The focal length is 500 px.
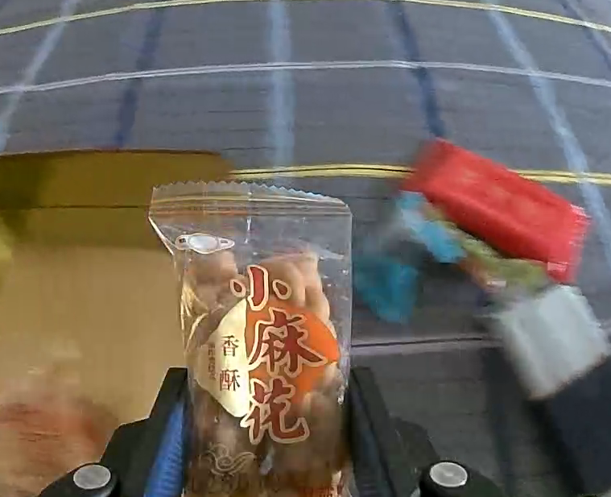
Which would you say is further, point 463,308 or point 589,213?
point 589,213

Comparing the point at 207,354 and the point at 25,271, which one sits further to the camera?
the point at 25,271

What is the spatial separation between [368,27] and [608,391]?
323 millimetres

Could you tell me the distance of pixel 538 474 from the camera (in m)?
0.20

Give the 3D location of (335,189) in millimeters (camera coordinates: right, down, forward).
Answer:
(17, -34, 284)

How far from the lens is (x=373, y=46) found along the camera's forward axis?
1.202ft

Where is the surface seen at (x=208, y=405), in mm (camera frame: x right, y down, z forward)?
(-21, 34, 103)

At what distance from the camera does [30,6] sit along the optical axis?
417mm

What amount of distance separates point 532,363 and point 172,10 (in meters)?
0.40

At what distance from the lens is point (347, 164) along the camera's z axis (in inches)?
11.61

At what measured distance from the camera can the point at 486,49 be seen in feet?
1.23

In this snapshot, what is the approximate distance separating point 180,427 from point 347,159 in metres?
0.23

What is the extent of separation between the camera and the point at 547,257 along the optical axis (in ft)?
0.79

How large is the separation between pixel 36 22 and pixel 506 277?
1.515ft

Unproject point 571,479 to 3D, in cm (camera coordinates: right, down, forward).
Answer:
(12.7, 10.7, 19.0)

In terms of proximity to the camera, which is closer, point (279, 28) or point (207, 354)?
point (207, 354)

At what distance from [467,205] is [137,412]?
0.20 m

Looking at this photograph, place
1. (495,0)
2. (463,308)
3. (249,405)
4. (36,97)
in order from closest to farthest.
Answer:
(249,405) < (463,308) < (36,97) < (495,0)

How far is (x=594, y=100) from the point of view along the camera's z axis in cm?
34.8

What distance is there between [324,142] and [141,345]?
16.4 centimetres

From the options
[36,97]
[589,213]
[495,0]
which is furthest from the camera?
[495,0]

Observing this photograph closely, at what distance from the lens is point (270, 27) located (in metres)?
0.38

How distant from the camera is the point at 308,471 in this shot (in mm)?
101
